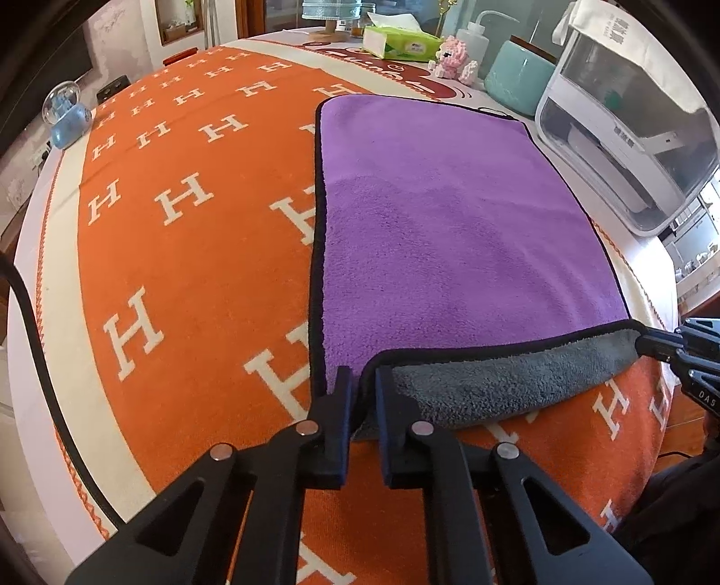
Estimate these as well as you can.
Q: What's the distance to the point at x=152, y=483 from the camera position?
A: The point at x=152, y=483 sits about 99 millimeters away.
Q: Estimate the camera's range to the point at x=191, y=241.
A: Somewhere near 163 millimeters.
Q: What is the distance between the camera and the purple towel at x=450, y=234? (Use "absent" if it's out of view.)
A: Looks like 176 millimeters.
